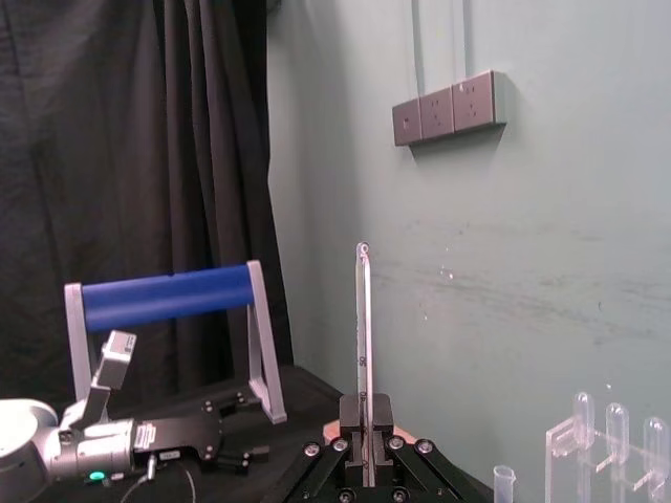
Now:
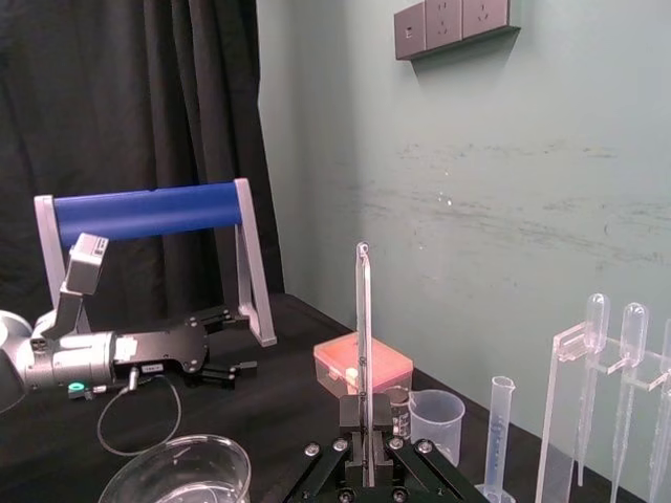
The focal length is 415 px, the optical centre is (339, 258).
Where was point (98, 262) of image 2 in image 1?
[127, 359]
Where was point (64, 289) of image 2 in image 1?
[94, 384]
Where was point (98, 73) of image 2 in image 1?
[122, 158]
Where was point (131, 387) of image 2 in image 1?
[150, 476]
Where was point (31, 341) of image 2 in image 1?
[59, 432]
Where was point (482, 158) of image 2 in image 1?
[479, 236]
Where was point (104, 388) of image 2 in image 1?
[121, 475]
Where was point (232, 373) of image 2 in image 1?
[245, 459]
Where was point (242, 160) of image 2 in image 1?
[253, 235]
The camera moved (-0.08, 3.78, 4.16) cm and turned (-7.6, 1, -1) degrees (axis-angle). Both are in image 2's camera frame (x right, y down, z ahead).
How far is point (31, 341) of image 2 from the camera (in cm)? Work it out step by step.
Match in image 1: (59, 432)
Lens distortion: small
Corrected for the turn = (59, 432) rotated by (7.6, -1, 1) degrees = (59, 367)
Disparity in x = 59 - 31 = 28 px
Pixels from centre = 59 - 339 = -280 px
Depth = (focal length × move right - pixels from centre × move ahead) / disparity = (415 × (-0.08) - (-280) × 4.16) / 28 = (-33.2 - (-1164.8)) / 28 = 1131.6 / 28 = 40.4 cm
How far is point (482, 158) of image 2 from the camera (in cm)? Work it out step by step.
Match in image 1: (479, 236)
Lens distortion: small
Corrected for the turn = (479, 236) rotated by (7.6, -1, 1) degrees = (474, 183)
Disparity in y = 183 - 158 = 25 px
Pixels from centre = 183 - 258 = -75 px
Depth = (focal length × move down - pixels from centre × move ahead) / disparity = (415 × 3.78 - (-75) × 4.16) / 25 = (1568.7 - (-312)) / 25 = 1880.7 / 25 = 75.2 cm
